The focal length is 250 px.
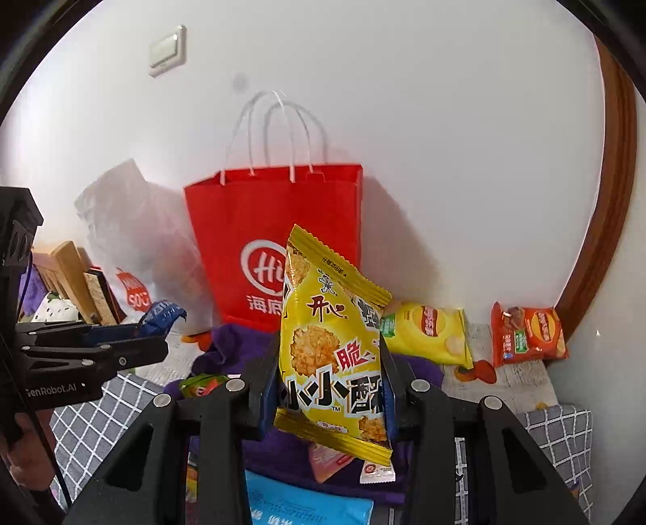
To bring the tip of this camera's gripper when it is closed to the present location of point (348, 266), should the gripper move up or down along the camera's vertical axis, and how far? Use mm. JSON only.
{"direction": "up", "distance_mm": 40}

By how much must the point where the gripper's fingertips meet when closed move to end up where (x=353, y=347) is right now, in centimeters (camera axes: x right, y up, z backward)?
(0.8, 1.0, 4.2)

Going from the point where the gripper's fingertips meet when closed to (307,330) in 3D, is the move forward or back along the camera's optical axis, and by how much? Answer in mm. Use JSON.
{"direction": "back", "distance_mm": 42}

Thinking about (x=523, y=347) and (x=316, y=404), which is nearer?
(x=316, y=404)

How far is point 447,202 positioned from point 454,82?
18.1 centimetres

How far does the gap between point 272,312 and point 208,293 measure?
0.453 ft

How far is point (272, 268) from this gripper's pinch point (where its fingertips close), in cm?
20.4

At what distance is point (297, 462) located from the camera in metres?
0.23

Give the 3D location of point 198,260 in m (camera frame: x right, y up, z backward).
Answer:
(-0.229, 0.025, -0.395)

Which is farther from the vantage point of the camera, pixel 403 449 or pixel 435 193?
pixel 435 193

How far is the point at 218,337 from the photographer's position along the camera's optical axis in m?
0.36

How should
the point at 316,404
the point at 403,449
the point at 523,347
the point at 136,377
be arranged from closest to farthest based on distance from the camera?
the point at 316,404
the point at 403,449
the point at 136,377
the point at 523,347

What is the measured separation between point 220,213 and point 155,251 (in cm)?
14.0

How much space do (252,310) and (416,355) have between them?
0.845 ft

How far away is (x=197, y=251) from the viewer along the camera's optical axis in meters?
0.40

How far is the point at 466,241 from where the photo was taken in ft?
1.16

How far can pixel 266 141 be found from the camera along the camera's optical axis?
1.052 feet

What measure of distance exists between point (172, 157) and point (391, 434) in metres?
0.49

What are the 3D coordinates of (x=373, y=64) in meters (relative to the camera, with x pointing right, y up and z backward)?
(0.058, 0.273, -0.235)

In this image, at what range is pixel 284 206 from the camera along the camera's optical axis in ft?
0.86

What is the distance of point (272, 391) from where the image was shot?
79 mm

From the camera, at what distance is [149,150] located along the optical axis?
1.119 feet

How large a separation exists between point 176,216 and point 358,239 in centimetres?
34.1

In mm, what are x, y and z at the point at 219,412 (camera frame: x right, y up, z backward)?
(-33, -42, -62)

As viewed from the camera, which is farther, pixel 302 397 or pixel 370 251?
pixel 370 251

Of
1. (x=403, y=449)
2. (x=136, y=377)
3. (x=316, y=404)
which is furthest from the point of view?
(x=136, y=377)

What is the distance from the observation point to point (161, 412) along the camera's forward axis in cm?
5.6
